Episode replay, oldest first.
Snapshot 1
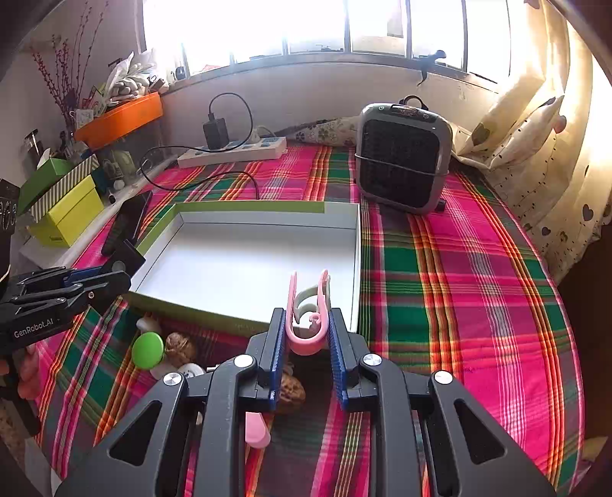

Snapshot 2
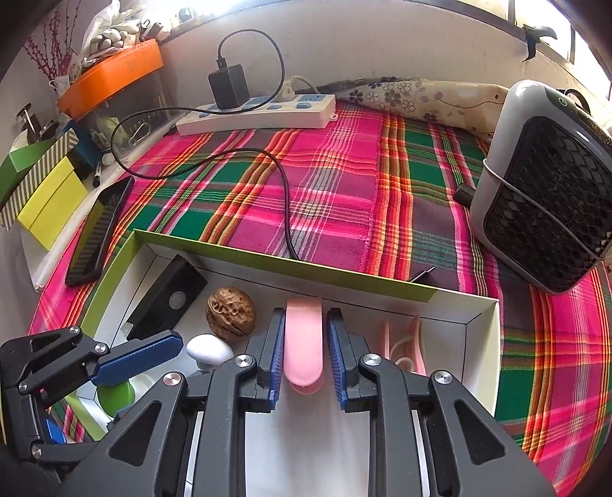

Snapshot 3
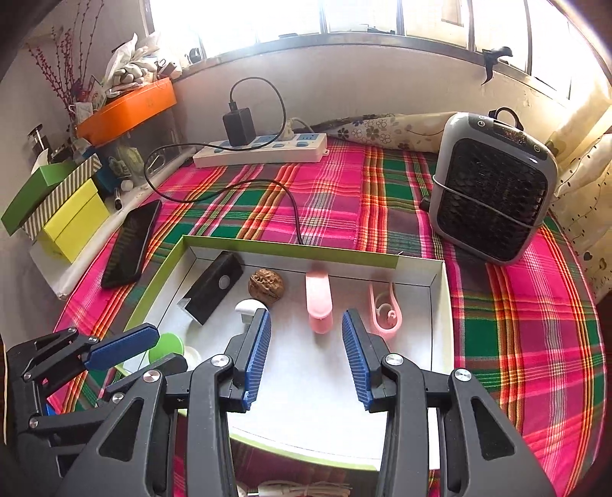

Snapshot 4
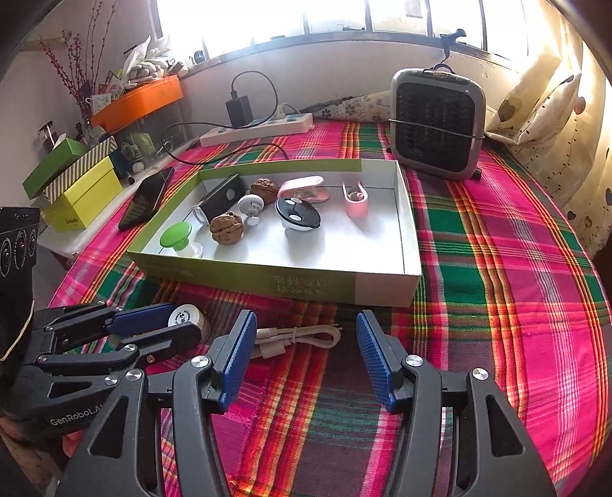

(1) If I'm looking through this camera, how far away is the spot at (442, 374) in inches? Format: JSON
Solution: {"estimate_in": 2.7}
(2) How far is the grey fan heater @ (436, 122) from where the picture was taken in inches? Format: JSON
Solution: {"estimate_in": 7.9}
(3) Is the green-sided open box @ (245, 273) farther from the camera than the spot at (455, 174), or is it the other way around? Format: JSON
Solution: {"estimate": "spot at (455, 174)"}
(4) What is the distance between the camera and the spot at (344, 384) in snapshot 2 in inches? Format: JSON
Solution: {"estimate_in": 2.8}
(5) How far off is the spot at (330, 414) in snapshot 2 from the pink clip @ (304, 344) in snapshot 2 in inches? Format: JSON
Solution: {"estimate_in": 1.7}
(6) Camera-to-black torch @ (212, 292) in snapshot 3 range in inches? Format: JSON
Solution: {"estimate_in": 7.3}
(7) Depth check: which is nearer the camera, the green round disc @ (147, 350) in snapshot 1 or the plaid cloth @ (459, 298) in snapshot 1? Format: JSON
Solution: {"estimate": "green round disc"}
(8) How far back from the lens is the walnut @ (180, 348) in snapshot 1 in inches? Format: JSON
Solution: {"estimate_in": 5.8}
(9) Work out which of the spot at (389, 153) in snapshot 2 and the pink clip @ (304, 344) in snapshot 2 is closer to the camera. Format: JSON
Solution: {"estimate": "pink clip @ (304, 344) in snapshot 2"}
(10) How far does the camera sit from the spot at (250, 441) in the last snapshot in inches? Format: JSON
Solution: {"estimate_in": 3.9}
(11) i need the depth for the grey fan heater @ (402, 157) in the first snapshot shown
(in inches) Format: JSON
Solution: {"estimate_in": 9.4}
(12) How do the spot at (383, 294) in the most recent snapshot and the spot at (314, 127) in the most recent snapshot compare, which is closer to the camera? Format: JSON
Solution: {"estimate": "spot at (383, 294) in the most recent snapshot"}
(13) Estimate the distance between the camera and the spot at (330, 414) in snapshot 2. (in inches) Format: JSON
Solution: {"estimate_in": 3.9}
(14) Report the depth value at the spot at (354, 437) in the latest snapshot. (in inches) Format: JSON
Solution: {"estimate_in": 3.8}
